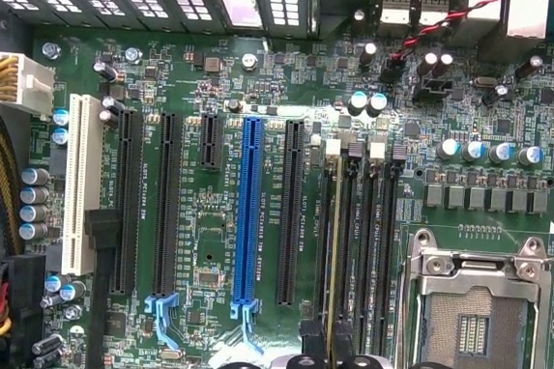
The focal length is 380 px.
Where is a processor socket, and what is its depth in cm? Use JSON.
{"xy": [480, 323], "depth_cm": 19.1}
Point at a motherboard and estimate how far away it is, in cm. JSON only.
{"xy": [222, 237], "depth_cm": 19.4}
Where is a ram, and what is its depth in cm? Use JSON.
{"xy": [333, 261], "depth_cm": 18.3}
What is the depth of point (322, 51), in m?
0.191
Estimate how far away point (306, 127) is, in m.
0.191
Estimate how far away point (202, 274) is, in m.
0.194
